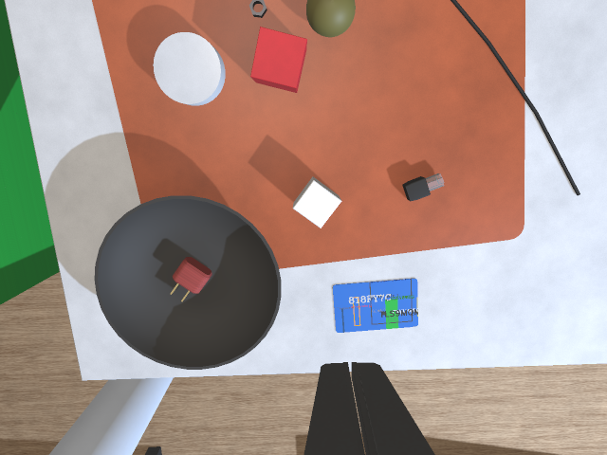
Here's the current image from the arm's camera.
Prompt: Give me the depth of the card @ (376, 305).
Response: The distance between the lens and the card @ (376, 305) is 0.388 metres.

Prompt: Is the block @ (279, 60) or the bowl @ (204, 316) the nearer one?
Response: Between the block @ (279, 60) and the bowl @ (204, 316), the lens is nearest to the block.

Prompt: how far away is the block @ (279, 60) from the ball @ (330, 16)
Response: The distance from the ball @ (330, 16) to the block @ (279, 60) is 0.051 metres.

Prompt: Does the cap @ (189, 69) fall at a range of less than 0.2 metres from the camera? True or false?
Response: False.

